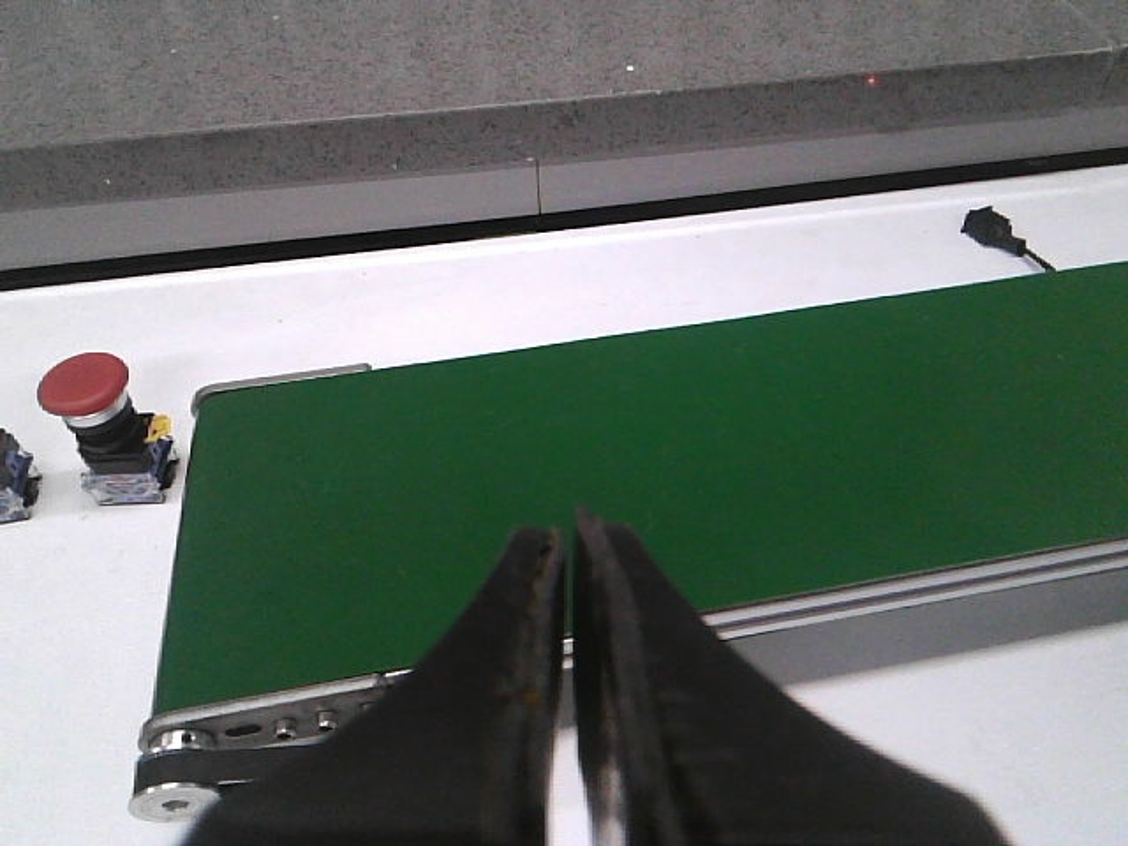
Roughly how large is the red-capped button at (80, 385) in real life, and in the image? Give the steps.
Actual span ≈ 3.7 cm
Endpoints: (39, 385), (126, 385)
Span in the image = 126 − 39 = 87 px
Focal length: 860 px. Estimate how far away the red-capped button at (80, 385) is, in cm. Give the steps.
Depth = focal length × actual span ÷ span in the image = 860 × 3.7 ÷ 87 = 36.6 cm
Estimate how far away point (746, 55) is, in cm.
55.4
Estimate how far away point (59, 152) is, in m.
0.496
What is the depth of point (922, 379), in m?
0.390
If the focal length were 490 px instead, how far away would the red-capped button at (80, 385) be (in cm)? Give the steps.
Depth = focal length × actual span ÷ span in the image = 490 × 3.7 ÷ 87 = 20.8 cm
